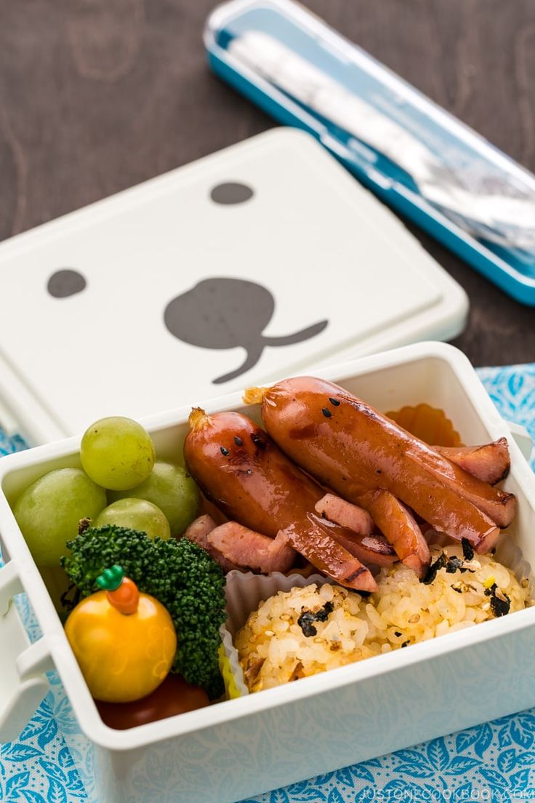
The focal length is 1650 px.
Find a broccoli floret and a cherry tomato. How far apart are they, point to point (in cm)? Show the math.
Broccoli floret: at (165, 584), depth ≈ 41.6 cm
Cherry tomato: at (155, 704), depth ≈ 41.3 cm
Offset across the image ≈ 3.0 cm
Depth offset = 41.6 - 41.3 = 0.3 cm
Straight-line distance = sqrt(offset across the image^2 + depth offset^2) = sqrt(3.0^2 + 0.3^2) = 3.0 cm
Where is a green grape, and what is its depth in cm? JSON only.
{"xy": [56, 511], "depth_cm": 43.3}
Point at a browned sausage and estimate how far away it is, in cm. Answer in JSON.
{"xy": [379, 458], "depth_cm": 44.0}
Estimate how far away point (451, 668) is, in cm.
41.2
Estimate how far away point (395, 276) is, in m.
0.576
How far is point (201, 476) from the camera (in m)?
0.444
